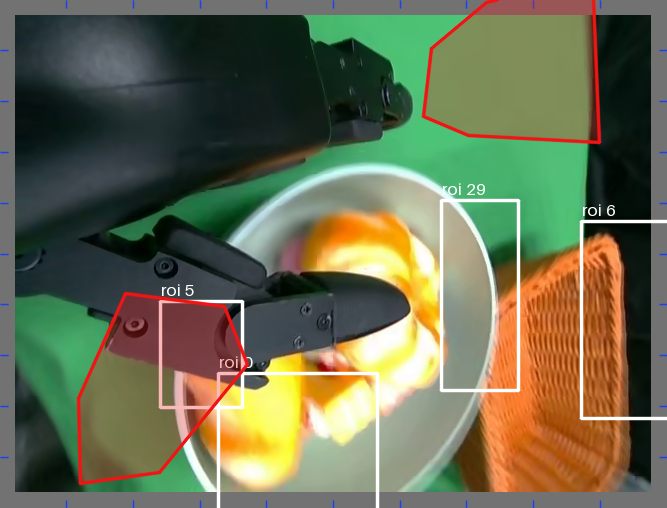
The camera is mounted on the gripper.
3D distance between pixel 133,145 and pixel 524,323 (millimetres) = 458
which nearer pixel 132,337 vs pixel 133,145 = pixel 133,145
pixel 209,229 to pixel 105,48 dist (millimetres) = 197
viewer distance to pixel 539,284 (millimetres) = 308
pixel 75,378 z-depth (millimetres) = 230
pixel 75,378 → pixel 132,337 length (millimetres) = 178
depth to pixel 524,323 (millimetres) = 442
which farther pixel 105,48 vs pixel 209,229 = pixel 209,229
